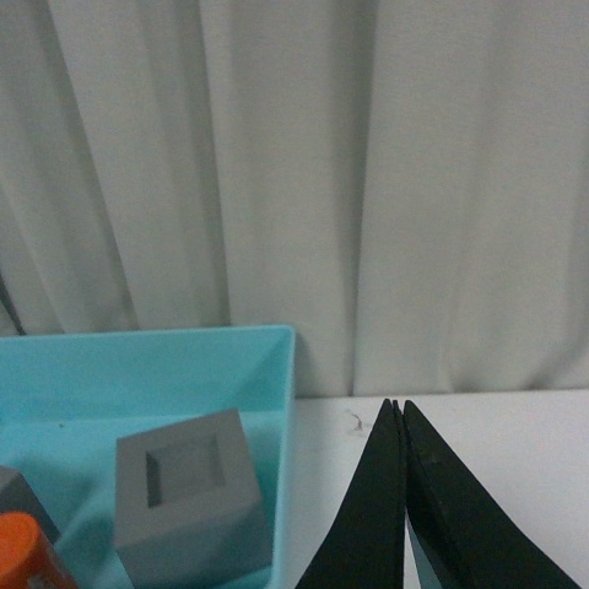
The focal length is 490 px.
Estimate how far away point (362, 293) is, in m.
0.419
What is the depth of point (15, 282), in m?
0.431
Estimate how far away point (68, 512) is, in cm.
39.5
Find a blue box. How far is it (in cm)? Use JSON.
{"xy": [39, 405], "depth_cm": 46.8}
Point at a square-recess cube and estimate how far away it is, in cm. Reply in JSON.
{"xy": [193, 528], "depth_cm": 29.9}
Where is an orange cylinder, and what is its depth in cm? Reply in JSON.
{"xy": [7, 552], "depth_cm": 28.4}
